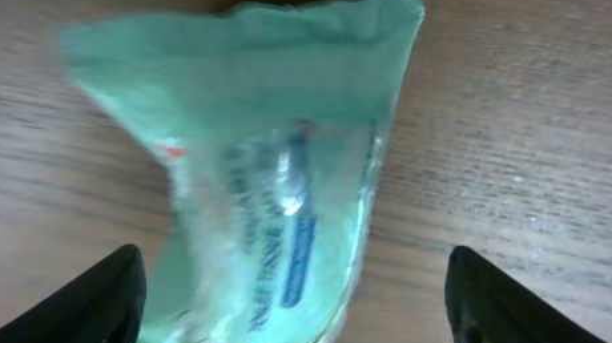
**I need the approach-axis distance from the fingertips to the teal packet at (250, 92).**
Approx. 16 millimeters.

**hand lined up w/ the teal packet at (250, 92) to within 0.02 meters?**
No.

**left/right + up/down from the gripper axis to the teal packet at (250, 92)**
9 millimeters left, 36 millimeters up.

